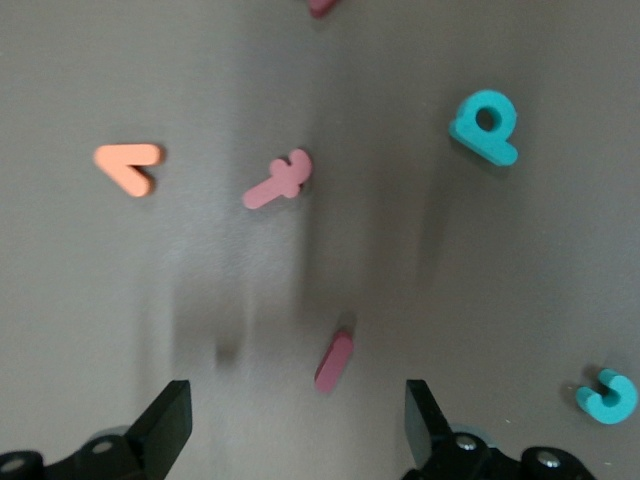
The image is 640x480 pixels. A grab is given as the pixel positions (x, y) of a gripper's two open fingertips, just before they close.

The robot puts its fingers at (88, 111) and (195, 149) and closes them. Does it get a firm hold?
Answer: No

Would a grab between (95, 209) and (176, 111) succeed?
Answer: Yes

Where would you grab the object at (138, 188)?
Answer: [[122, 216], [139, 116]]

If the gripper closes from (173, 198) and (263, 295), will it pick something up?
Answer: No

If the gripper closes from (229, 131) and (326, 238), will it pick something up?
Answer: Yes

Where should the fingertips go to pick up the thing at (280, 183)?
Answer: [[248, 154], [312, 213]]

